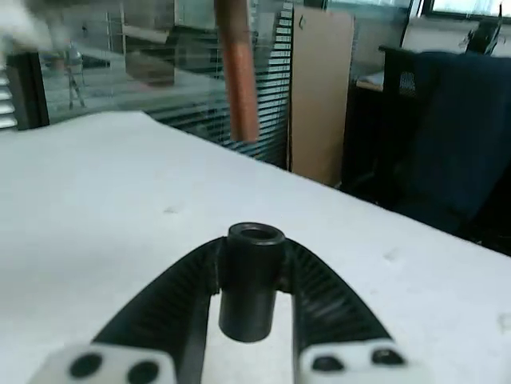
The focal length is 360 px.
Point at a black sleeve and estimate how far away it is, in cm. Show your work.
Pixel: (251, 276)
Edge pixels: (254, 222), (254, 342)
Apparent size = 342 - 222 = 120 px
True size: about 4.2 cm
Depth = focal length * true size / apparent size = 360 * 4.2 / 120 = 12.6 cm
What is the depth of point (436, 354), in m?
0.27
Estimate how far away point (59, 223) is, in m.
0.37
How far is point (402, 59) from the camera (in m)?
0.57
